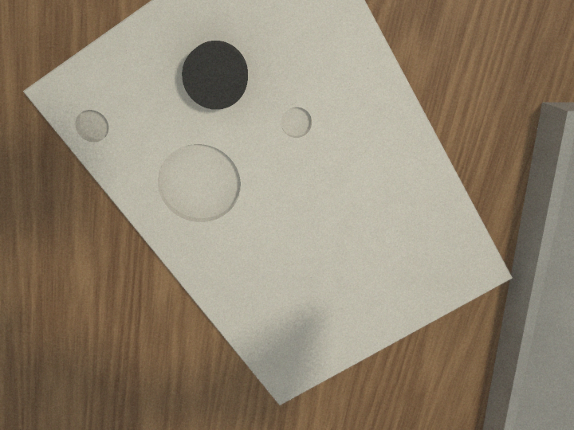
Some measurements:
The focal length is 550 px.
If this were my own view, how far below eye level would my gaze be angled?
68 degrees
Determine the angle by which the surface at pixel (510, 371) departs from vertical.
0 degrees
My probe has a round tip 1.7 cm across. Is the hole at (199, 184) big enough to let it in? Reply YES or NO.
YES
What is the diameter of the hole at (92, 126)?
1.2 cm
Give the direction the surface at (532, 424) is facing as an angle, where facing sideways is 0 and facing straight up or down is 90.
90 degrees
